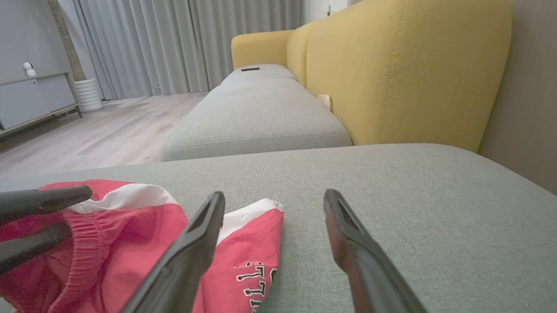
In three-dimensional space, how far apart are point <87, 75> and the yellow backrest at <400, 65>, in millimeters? My estimate is 4168 millimeters.
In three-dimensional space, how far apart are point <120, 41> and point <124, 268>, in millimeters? My estimate is 4317 millimeters.
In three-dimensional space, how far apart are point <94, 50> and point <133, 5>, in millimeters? My estimate is 872 millimeters.
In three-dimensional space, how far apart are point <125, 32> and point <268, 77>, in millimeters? My estimate is 3008 millimeters.
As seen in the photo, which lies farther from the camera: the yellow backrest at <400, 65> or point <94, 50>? I'd go with point <94, 50>.
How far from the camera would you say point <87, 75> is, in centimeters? The camera is 338.0 centimeters from point <87, 75>.
